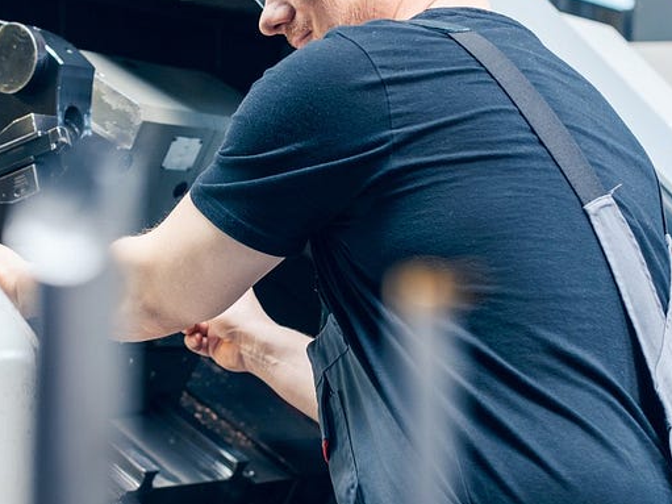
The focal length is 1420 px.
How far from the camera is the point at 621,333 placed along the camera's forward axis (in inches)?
48.4

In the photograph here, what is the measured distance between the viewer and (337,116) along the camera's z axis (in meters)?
1.19

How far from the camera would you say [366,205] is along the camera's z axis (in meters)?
1.23

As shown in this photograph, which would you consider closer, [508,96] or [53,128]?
[508,96]

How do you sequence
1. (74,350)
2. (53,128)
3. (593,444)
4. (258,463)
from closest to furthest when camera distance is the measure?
(74,350) → (593,444) → (53,128) → (258,463)

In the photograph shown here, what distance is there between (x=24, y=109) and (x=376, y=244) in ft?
1.86

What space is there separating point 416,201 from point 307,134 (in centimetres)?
11

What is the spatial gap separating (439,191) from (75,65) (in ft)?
1.89

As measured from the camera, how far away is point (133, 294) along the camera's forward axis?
1276 mm

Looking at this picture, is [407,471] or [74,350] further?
[407,471]

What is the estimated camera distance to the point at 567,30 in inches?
93.4

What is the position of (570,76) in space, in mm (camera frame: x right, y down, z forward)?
(219, -164, 1360)

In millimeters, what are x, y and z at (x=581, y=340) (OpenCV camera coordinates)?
(202, 73, 1202)

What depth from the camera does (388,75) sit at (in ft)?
3.95

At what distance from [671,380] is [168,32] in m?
1.23

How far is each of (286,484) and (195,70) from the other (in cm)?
63

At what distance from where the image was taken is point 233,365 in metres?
1.61

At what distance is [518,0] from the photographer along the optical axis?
2.23 m

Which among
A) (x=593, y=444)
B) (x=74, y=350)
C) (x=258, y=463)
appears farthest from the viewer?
(x=258, y=463)

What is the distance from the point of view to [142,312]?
4.22 feet

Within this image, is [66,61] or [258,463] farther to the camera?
[258,463]

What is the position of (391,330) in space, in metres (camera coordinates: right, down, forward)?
(0.05, 0.07, 1.23)

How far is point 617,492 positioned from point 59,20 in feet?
4.23
